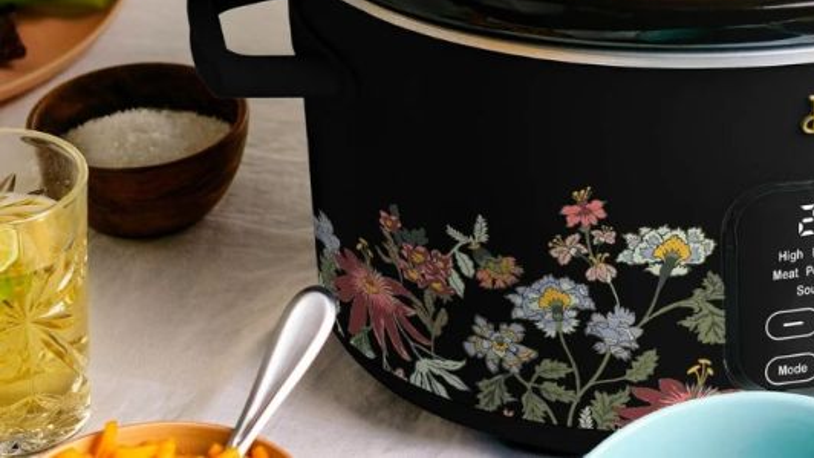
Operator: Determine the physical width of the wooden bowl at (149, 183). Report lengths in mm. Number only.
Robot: 81
